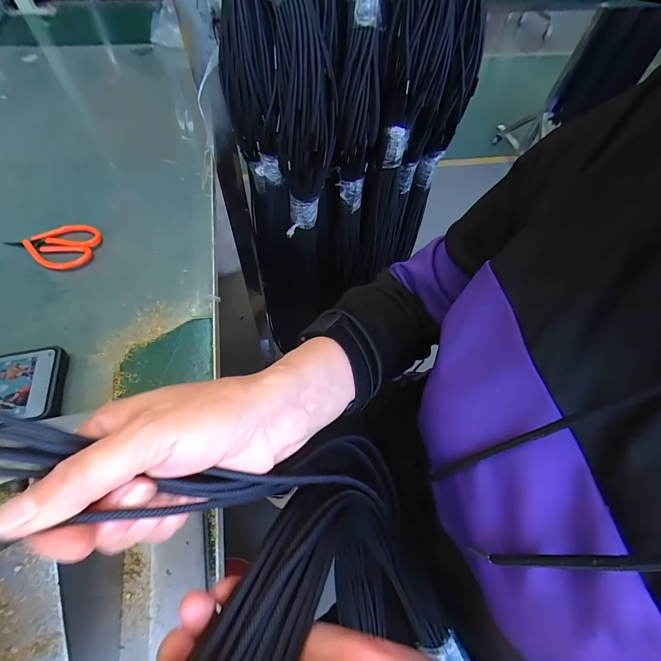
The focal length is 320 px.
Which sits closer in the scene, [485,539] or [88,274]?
[485,539]

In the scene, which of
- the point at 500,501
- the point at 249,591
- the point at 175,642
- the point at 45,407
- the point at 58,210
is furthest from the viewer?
the point at 58,210

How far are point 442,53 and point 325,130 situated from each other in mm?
152

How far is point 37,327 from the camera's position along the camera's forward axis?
1.111 feet

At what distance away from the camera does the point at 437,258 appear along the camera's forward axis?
0.911 feet

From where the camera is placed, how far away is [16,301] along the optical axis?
1.171 ft

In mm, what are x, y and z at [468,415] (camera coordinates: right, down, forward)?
(80, 50, 188)

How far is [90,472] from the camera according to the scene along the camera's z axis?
0.118 metres

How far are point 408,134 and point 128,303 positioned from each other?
39.6cm

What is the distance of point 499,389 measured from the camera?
6.93 inches

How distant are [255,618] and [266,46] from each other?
466 millimetres

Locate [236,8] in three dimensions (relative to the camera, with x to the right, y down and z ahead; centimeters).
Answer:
(-9.1, -30.9, 31.9)

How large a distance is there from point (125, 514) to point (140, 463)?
21 millimetres

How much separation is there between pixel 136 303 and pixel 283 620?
0.335 meters

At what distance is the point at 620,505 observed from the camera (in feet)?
0.445

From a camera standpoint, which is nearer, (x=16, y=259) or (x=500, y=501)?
(x=500, y=501)

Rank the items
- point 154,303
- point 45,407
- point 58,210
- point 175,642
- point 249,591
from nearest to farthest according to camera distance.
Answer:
point 175,642 → point 249,591 → point 45,407 → point 154,303 → point 58,210

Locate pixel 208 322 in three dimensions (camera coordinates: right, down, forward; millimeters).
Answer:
(-137, -9, 356)

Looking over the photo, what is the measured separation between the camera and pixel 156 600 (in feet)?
0.668

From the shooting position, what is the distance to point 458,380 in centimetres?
19.9

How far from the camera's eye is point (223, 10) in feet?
1.121

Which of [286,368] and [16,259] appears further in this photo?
[16,259]

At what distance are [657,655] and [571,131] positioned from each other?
24.8 cm
